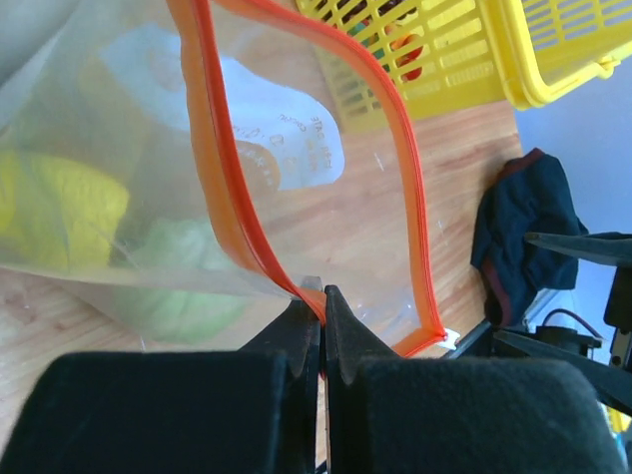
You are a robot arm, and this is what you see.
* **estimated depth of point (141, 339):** 0.333 metres
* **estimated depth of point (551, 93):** 0.276 metres
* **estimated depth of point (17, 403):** 0.284 metres
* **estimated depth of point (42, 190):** 0.288 metres
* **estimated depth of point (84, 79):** 0.304 metres
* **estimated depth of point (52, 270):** 0.293 metres
